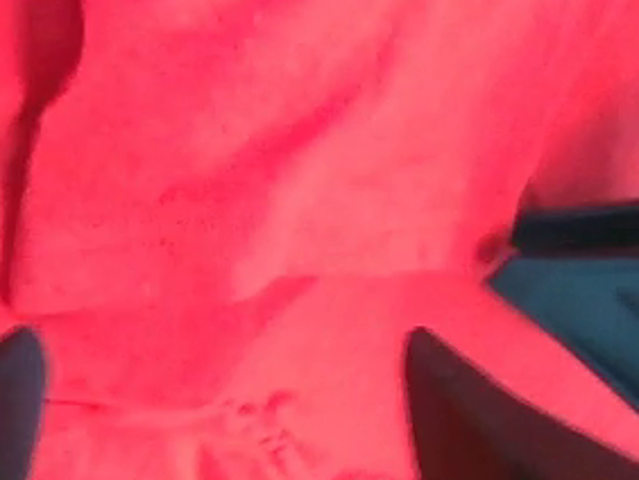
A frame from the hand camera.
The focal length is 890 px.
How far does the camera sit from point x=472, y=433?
3.9 in.
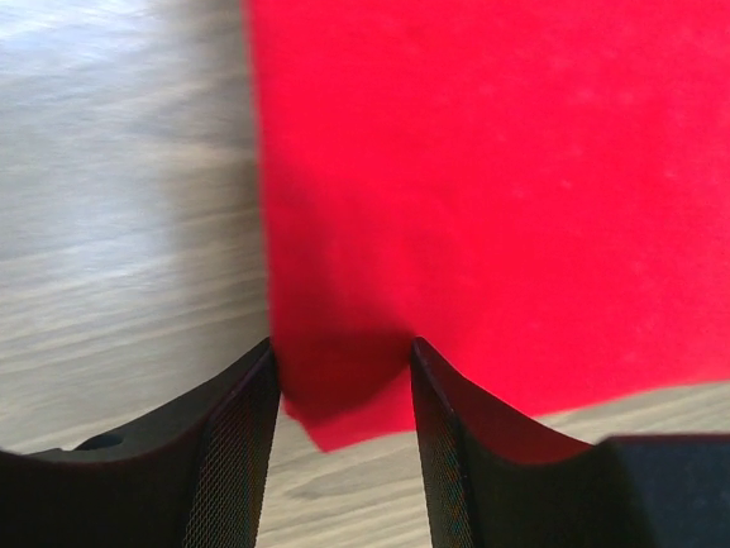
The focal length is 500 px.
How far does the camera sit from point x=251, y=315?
5.7 in.
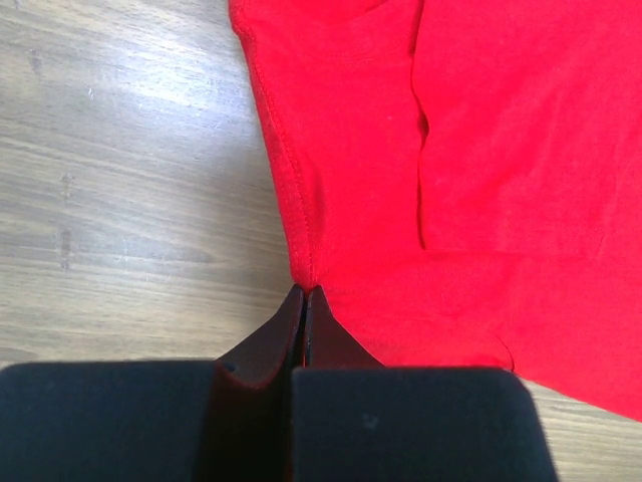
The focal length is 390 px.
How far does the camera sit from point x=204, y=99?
8.1 in.
